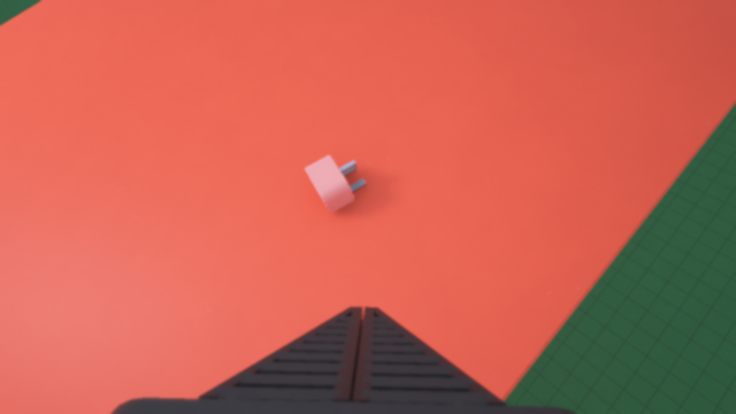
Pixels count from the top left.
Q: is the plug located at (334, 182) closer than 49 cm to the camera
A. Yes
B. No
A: A
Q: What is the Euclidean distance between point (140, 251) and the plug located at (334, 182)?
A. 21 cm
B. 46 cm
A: A
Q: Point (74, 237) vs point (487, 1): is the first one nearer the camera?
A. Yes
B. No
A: A
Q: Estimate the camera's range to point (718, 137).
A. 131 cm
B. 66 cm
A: A
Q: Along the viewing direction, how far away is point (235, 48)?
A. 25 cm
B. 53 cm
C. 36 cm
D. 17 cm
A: B
